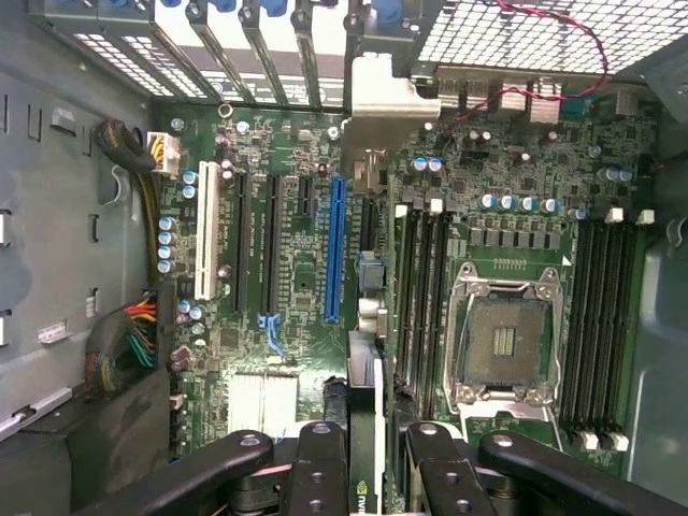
Query: Which has more distance from the camera: the motherboard seen at [289, 280] or the gpu seen at [366, 402]?
Result: motherboard
Query: At what distance from the camera does the point at [622, 91] appear? I need it in cm.
Result: 24.7
Query: does the camera sit more than 50 cm from the point at [210, 101]
Yes or no?
Result: no
